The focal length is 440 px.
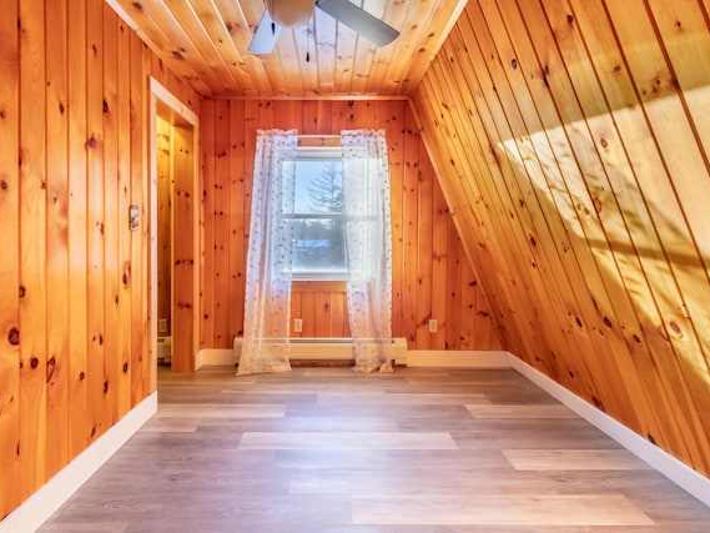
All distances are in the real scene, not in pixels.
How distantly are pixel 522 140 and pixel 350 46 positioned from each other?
4.09 ft

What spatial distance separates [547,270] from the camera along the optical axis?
238cm

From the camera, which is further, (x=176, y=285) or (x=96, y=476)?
(x=176, y=285)

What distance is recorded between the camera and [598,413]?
2.56 meters

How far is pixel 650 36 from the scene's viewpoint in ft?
3.80

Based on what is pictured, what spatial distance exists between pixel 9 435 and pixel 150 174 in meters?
1.64

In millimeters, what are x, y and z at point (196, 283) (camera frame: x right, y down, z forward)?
(-1314, 144, 3573)

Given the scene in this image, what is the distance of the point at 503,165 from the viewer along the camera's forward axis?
233 centimetres

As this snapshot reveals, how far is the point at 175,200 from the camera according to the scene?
3508mm

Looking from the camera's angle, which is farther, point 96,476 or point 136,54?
point 136,54

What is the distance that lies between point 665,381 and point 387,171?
7.94ft

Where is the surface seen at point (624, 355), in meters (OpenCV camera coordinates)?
(1.25, 0.41, 2.06)

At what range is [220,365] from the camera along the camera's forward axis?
146 inches

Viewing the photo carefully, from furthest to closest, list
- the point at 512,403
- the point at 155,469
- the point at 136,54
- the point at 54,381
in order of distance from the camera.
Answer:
the point at 512,403 → the point at 136,54 → the point at 155,469 → the point at 54,381

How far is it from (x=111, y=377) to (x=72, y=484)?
20.4 inches

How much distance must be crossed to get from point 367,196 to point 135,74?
1860 millimetres

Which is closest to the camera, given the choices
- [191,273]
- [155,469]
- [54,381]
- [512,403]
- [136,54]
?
[54,381]

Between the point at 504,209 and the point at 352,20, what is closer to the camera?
the point at 352,20

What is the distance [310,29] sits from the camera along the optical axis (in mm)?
2392

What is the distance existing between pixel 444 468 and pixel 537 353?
4.86 feet

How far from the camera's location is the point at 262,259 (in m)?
3.59

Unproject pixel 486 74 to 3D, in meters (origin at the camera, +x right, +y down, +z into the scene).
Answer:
(0.63, -0.92, 2.12)

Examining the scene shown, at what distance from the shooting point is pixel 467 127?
2.60 meters
